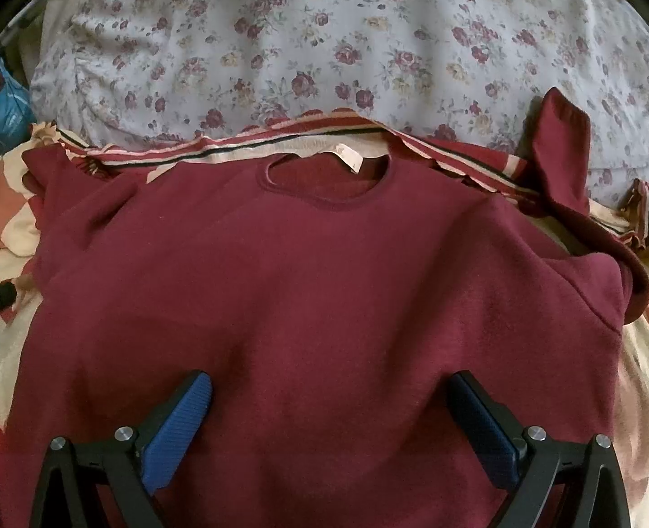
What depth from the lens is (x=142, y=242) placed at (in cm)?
15.8

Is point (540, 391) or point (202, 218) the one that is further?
point (202, 218)

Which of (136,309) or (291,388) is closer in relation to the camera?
(291,388)

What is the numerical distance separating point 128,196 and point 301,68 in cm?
21.7

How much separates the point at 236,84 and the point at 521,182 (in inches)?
12.91

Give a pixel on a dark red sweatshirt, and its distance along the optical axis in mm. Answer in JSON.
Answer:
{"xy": [324, 290], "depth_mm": 130}

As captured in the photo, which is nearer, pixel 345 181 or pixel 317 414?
pixel 317 414

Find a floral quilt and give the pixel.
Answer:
[324,50]

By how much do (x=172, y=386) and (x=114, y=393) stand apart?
0.033 meters

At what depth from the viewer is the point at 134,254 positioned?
0.150 m

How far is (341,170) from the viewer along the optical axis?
0.724 feet

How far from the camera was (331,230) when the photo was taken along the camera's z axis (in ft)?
0.528

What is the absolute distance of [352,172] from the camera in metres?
0.225

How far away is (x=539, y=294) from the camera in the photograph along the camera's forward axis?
0.100m

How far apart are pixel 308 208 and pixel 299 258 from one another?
42 millimetres

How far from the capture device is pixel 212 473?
0.239ft

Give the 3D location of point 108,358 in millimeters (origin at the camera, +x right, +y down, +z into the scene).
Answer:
(-106, 43, 100)

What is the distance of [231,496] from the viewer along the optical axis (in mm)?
68

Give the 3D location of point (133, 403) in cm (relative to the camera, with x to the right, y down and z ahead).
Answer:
(-8.4, 5.8, 8.9)
